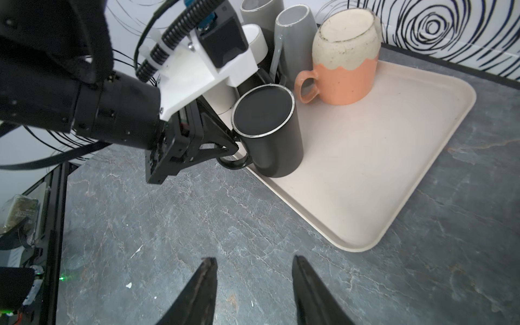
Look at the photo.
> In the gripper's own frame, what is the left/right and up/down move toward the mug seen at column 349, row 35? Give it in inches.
4.9 in right, 4.6 in up
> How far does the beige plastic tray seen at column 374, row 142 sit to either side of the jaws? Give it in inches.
6.7 in right
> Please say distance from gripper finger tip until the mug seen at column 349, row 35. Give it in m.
0.269 m
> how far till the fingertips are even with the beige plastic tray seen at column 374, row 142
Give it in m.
0.172 m
